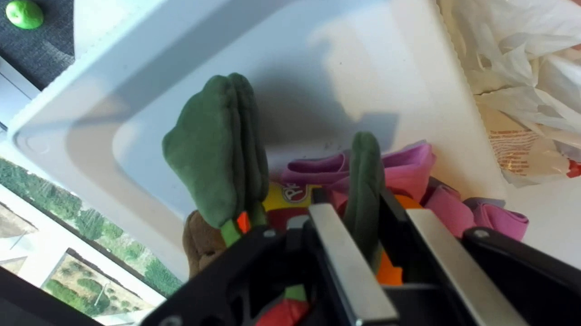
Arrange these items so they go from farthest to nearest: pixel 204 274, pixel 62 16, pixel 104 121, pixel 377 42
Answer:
pixel 62 16
pixel 104 121
pixel 377 42
pixel 204 274

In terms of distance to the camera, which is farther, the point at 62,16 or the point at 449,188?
the point at 62,16

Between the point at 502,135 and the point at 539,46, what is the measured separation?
5.34 inches

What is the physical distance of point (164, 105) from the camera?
21.8cm

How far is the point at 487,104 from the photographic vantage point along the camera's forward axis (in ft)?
1.01

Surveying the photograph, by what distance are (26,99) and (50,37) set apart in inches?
9.99

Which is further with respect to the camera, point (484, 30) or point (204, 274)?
point (484, 30)

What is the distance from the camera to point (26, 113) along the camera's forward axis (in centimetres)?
22.2

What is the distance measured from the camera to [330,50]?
197 millimetres

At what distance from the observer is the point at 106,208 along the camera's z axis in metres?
0.26

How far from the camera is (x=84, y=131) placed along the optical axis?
227 millimetres

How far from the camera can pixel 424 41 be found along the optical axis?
0.19 meters

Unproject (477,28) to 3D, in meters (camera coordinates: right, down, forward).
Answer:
(0.144, -0.104, 0.257)

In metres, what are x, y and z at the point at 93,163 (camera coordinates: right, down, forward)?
(-0.140, 0.000, 0.238)

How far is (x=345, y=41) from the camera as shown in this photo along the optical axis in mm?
194

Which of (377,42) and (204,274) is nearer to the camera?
(204,274)

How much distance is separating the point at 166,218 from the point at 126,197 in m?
0.03

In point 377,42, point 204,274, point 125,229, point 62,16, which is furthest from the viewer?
point 62,16

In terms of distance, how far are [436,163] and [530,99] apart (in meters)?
0.11

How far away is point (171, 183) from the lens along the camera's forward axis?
250 millimetres

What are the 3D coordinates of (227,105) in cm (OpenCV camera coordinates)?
(-3.3, -3.0, 17.5)

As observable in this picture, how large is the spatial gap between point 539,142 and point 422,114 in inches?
10.00
